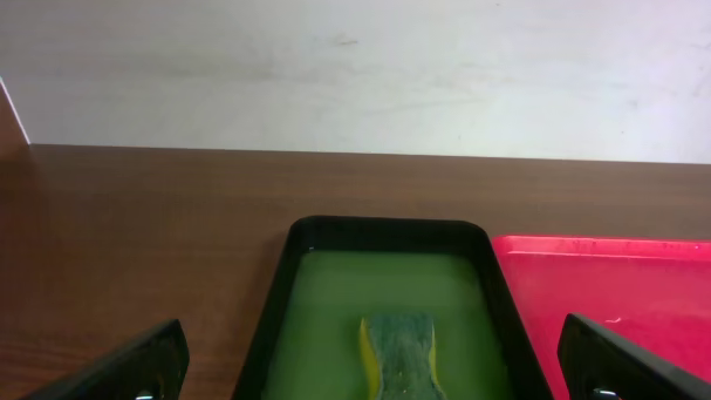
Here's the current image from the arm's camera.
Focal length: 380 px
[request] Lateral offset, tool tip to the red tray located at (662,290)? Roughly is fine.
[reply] Right by 27 cm.
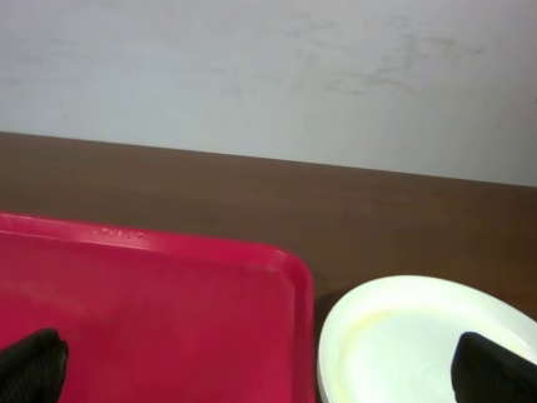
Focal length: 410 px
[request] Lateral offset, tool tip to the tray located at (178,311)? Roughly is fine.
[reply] Left by 7 cm.
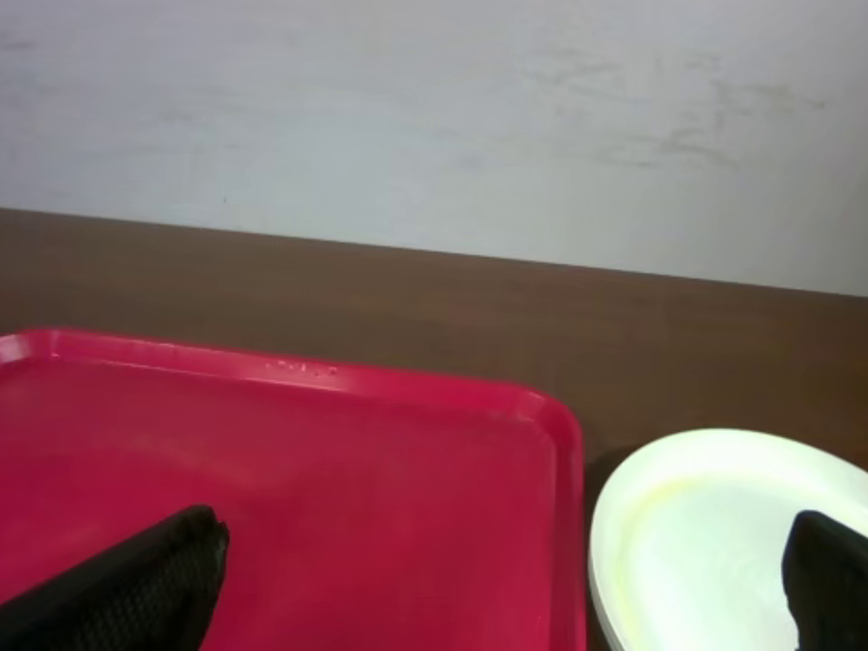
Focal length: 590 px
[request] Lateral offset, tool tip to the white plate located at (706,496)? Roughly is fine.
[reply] Right by 11 cm.
